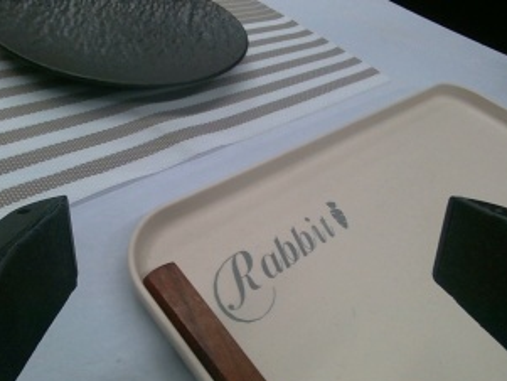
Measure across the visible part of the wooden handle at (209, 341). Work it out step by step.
Real size ≈ 1.4 cm
Edge pixels: (195, 353), (224, 331)
Size in pixels = √((224 - 195)² + (353 - 331)²) = 36 px
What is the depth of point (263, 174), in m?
0.22
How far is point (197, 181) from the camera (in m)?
0.21
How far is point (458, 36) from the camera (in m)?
0.51
